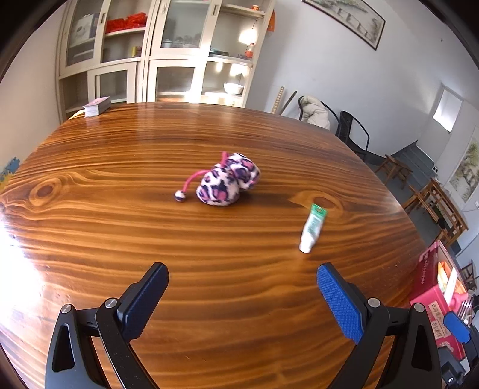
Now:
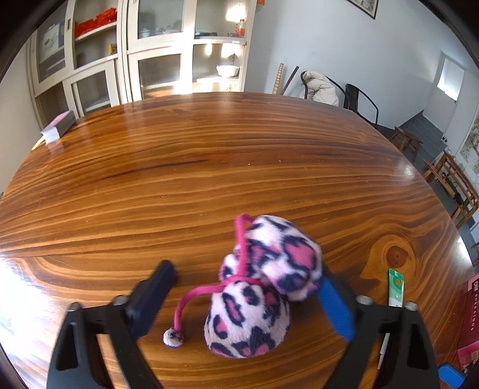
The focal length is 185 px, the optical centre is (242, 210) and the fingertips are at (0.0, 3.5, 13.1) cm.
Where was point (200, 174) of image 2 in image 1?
[203, 144]
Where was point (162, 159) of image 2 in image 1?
[177, 135]
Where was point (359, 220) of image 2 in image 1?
[295, 178]
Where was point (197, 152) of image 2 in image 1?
[201, 135]
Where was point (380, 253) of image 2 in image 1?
[308, 196]
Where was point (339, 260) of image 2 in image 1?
[274, 189]
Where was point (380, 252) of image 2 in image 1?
[308, 196]
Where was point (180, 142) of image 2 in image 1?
[189, 130]
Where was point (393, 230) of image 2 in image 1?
[324, 190]
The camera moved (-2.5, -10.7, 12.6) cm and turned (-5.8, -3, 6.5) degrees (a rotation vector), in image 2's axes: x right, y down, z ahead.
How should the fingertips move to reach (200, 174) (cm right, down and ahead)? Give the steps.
In image 1: (203, 144)
Lens distortion: too large to triangulate
Depth ≈ 18.2 cm
Right of the camera ≈ -4.3 cm
Down from the camera ≈ -3.7 cm
Offset = (right, down, depth) - fingertips = (-4.3, -3.7, 18.2) - (0.0, 3.5, 13.1) = (-4.3, -7.2, 5.1) cm
Between the fingers? no
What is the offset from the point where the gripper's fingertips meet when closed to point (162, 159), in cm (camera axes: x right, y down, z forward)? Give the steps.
In image 1: (177, 135)
Lens distortion: too large to triangulate
Depth ≈ 19.3 cm
Right of the camera ≈ -9.2 cm
Down from the camera ≈ -6.0 cm
Offset = (right, down, depth) - fingertips = (-9.2, -6.0, 19.3) - (0.0, 3.5, 13.1) = (-9.2, -9.5, 6.2) cm
Between the fingers? no
